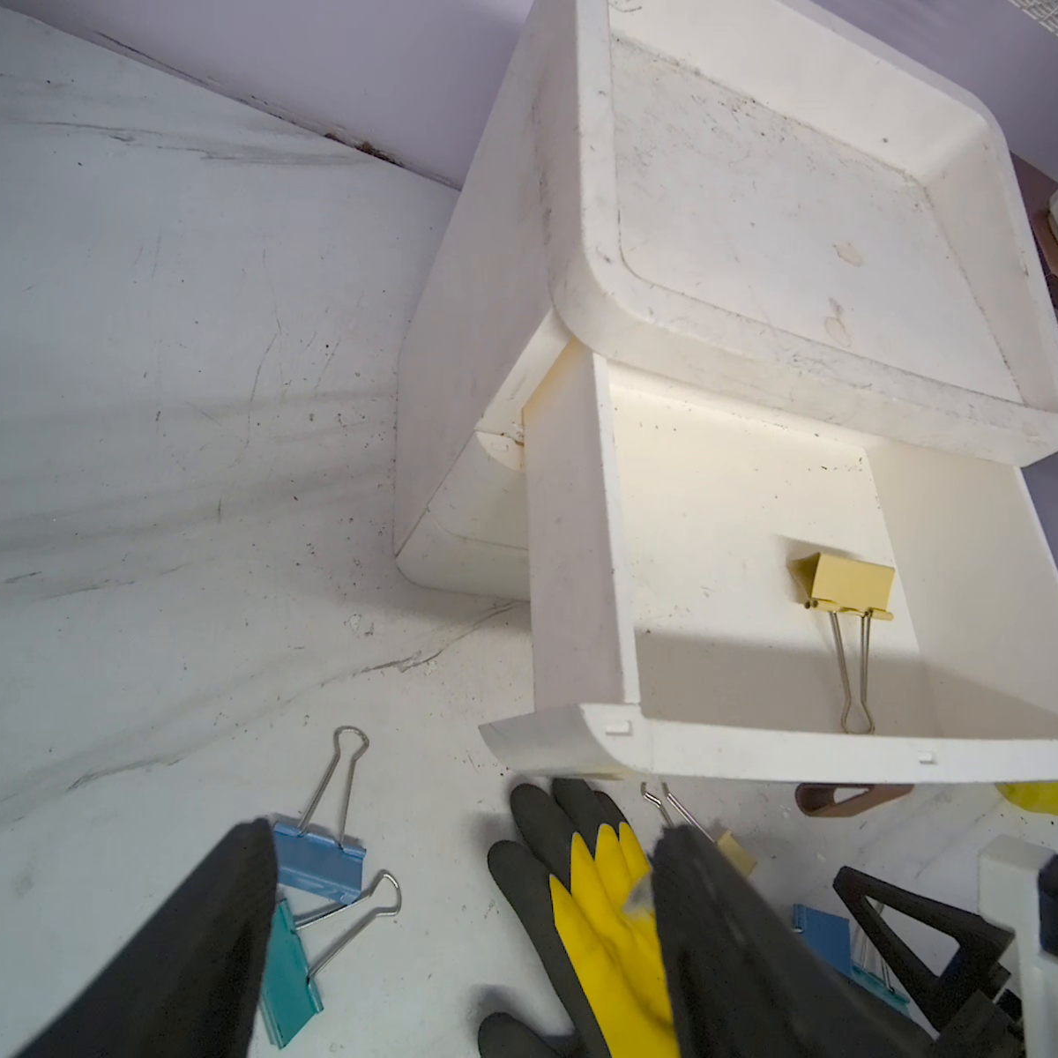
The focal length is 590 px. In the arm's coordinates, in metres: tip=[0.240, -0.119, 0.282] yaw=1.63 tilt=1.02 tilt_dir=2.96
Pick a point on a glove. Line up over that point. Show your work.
Glove: at (567, 875)
Spot straight below the gripper: (292, 869)
Gap right in the image ~ 0.153 m
Gap up in the image ~ -0.003 m
Image right, in the arm's axes = (cos(yaw), sin(yaw)) = (cos(1.63), sin(1.63)) = (-0.059, 0.998)
Image up, in the arm's axes = (-sin(yaw), cos(yaw)) = (-0.998, -0.059)
Move = gap right * image right + gap up * image up = 0.153 * (-0.059, 0.998) + (-0.003) * (-0.998, -0.059) = (-0.006, 0.153) m
Goal = tip + move = (0.240, -0.119) + (-0.006, 0.153) = (0.234, 0.034) m
Distance to move = sqrt((-0.006)**2 + 0.153**2) = 0.153 m
Lined up already (within 0.02 m)? 0.153 >= 0.02, so no
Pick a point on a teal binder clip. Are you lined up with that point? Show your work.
Teal binder clip: at (290, 1001)
Spot straight below the gripper: (292, 869)
Gap right in the image ~ 0.008 m
Gap up in the image ~ -0.052 m
Image right, in the arm's axes = (cos(yaw), sin(yaw)) = (cos(1.63), sin(1.63)) = (-0.059, 0.998)
Image up, in the arm's axes = (-sin(yaw), cos(yaw)) = (-0.998, -0.059)
Move = gap right * image right + gap up * image up = 0.008 * (-0.059, 0.998) + (-0.052) * (-0.998, -0.059) = (0.051, 0.011) m
Goal = tip + move = (0.240, -0.119) + (0.051, 0.011) = (0.291, -0.108) m
Distance to move = sqrt(0.051**2 + 0.011**2) = 0.052 m
Lined up (within 0.02 m)? 0.052 >= 0.02, so no
